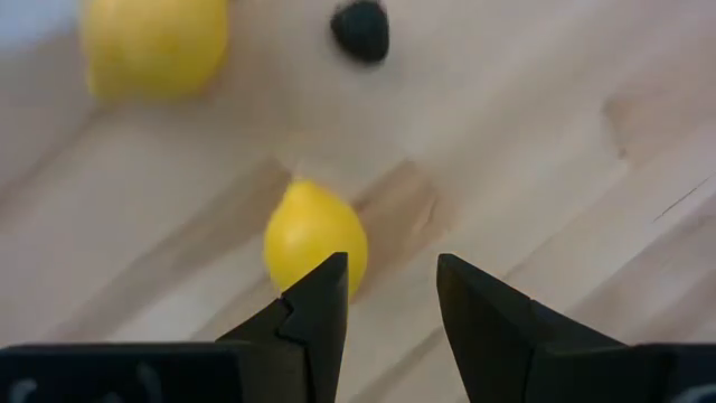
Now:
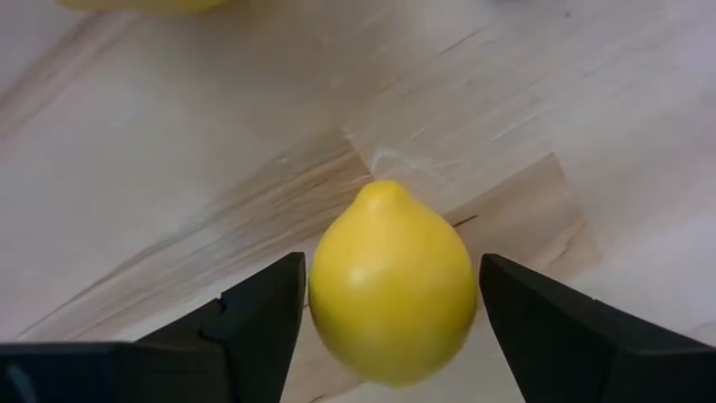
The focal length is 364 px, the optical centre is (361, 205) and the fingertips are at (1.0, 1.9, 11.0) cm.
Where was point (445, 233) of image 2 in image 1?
[346, 210]
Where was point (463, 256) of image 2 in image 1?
[359, 227]
